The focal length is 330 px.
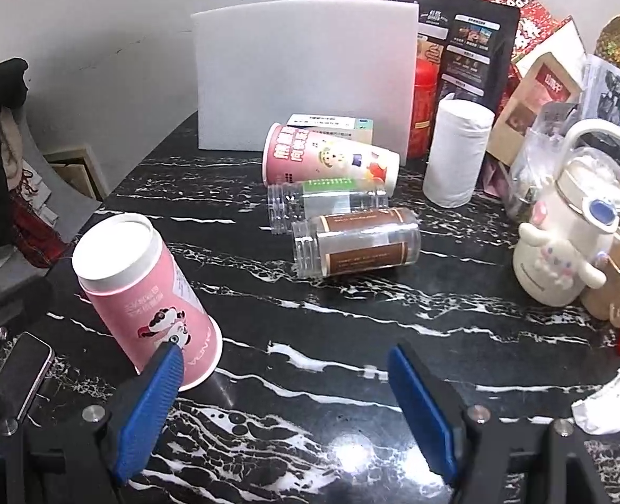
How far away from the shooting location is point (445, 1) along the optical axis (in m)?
0.372

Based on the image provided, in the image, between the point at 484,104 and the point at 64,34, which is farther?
the point at 64,34

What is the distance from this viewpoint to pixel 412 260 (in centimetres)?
31.3

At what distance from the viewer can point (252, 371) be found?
0.860 ft

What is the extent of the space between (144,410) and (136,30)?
33.38 inches

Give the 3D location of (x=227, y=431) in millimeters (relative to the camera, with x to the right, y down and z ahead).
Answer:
(-63, 142, 224)

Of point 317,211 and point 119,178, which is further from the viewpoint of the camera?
point 119,178

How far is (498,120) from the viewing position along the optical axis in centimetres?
37.3

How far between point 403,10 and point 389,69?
90 mm

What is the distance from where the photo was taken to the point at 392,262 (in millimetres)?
310

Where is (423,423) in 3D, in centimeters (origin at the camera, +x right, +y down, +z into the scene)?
(3.5, 5.1, 8.4)

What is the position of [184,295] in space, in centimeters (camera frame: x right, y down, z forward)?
(-8.8, 3.0, 21.5)

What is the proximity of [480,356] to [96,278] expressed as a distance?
31.3 cm

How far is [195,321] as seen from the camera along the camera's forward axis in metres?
0.232

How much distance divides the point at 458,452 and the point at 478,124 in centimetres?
36.5

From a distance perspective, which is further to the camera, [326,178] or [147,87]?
[147,87]

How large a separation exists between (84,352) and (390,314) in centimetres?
31.3

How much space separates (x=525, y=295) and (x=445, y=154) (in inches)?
7.64

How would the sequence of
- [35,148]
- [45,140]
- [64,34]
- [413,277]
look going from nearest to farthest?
[413,277], [64,34], [35,148], [45,140]

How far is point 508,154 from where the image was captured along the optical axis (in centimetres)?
39.5

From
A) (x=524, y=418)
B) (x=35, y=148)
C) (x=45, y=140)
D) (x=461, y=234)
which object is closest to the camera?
(x=524, y=418)

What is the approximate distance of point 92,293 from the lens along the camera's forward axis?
16.5 cm

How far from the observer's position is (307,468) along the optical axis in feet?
0.671
